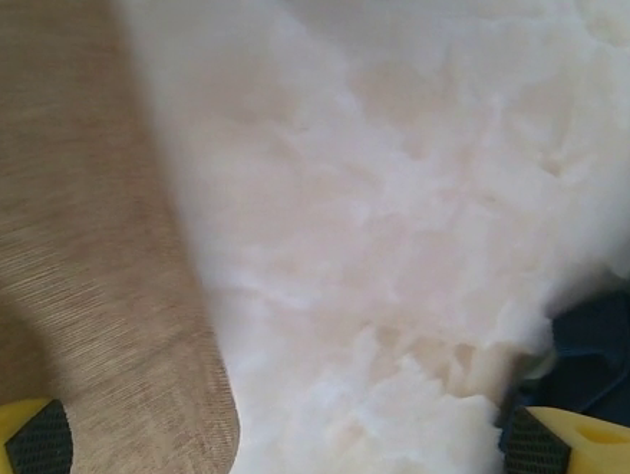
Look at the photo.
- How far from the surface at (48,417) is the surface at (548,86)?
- About 15.9cm.
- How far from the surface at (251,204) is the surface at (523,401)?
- About 13.9cm.
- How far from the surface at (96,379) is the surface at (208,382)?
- About 3.2cm.
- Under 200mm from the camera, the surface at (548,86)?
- Yep.
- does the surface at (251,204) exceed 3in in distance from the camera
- Yep.
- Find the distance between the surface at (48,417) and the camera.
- About 8.5cm.
